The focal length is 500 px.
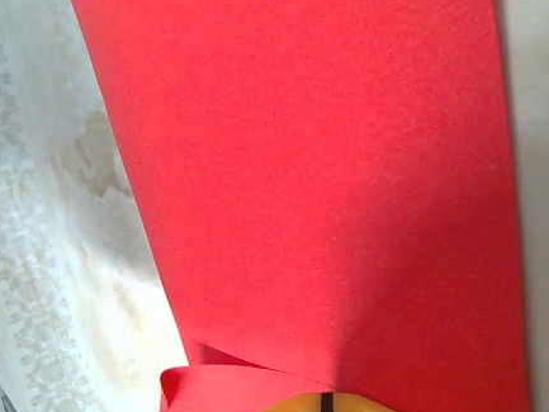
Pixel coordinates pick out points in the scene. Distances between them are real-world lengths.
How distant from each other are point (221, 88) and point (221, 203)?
0.024 meters

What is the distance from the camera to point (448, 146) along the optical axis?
0.203 feet

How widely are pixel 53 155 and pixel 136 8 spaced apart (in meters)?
0.110

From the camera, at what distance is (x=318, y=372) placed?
0.308ft

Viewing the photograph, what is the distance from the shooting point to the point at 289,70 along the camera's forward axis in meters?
0.082

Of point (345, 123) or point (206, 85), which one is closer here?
point (345, 123)

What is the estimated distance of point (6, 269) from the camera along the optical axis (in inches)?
14.71

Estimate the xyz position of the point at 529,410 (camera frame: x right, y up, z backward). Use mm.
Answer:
(33, -26, -60)

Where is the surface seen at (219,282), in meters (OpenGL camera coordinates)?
(-0.012, -0.018, -0.116)

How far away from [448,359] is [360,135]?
0.035 m

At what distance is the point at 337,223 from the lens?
0.266 ft

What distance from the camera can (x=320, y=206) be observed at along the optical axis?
8.4 centimetres

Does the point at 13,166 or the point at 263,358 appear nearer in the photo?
the point at 263,358

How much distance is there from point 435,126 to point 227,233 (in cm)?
5.8

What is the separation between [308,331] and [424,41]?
56 millimetres

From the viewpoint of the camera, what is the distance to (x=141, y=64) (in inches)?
4.72

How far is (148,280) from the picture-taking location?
15.7 cm

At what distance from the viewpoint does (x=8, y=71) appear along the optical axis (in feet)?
0.759

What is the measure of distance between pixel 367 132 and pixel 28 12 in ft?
0.537

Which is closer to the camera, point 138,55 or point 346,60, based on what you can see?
point 346,60

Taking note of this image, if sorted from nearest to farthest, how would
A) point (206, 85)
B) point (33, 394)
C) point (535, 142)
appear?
point (535, 142)
point (206, 85)
point (33, 394)

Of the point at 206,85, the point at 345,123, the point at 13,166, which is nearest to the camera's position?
the point at 345,123

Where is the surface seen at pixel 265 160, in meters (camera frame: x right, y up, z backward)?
(-0.001, 0.008, -0.092)
